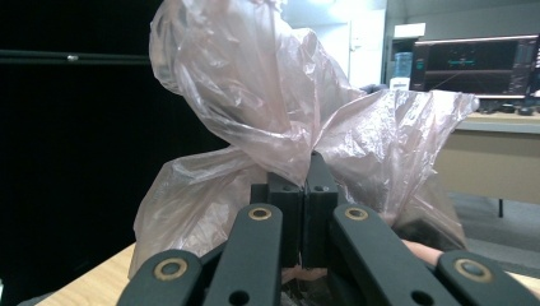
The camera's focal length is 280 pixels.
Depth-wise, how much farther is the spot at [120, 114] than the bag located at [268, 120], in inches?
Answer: 40.9 inches
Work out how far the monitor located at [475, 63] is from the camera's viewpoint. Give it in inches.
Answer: 62.0 inches
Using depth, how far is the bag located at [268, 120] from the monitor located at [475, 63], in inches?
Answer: 77.1 inches
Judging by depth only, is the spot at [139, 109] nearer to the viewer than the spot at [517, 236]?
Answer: Yes
